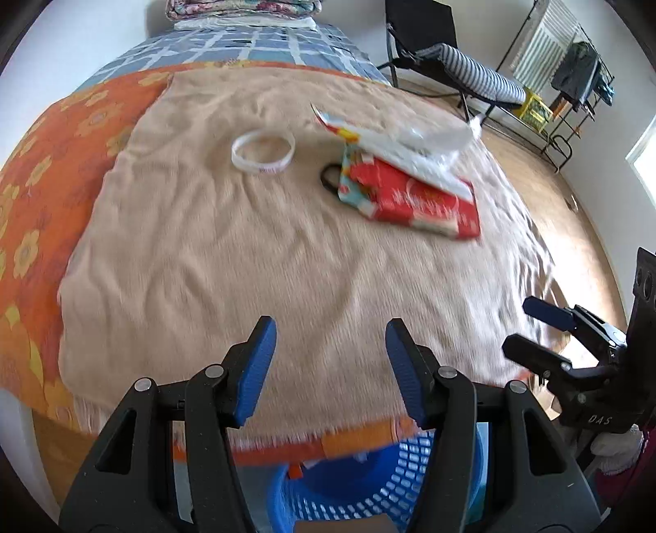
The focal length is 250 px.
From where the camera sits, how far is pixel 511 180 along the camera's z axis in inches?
44.97

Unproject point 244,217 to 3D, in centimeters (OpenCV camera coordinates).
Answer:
(-7.0, -3.4, 19.9)

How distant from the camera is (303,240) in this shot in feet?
0.664

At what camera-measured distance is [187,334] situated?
14.6 centimetres

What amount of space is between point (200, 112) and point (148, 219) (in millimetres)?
171

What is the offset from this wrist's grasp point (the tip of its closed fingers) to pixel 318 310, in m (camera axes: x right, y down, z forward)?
(-0.007, 0.002, 0.049)

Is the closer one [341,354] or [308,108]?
[341,354]

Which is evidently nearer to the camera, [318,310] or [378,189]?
[318,310]

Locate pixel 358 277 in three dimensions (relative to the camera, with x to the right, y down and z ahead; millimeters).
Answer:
(23, 15, 198)

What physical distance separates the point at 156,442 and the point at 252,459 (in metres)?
0.116

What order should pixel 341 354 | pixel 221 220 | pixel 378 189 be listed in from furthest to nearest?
pixel 378 189 → pixel 221 220 → pixel 341 354

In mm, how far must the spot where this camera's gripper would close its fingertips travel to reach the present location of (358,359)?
59

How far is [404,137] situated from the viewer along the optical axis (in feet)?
0.868

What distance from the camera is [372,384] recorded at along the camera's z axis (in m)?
0.167

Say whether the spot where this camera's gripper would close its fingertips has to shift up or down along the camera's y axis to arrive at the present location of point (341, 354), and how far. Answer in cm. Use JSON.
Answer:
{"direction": "down", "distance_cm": 3.3}

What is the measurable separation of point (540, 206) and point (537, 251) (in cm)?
132.9

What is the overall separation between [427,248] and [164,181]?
0.864 feet

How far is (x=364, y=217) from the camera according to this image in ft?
0.761

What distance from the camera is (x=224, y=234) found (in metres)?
0.187

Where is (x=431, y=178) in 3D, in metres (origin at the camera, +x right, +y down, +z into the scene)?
(0.105, -0.082, 0.235)

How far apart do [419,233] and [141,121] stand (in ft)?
1.214

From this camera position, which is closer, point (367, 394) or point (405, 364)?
point (405, 364)

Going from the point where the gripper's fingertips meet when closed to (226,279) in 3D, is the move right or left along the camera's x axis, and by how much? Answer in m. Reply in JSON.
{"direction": "left", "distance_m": 0.074}

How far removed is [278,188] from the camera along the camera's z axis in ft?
0.724

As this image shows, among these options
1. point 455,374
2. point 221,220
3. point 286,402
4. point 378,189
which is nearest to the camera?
point 455,374

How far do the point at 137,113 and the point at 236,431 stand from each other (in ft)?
1.399

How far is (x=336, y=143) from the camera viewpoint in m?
0.276
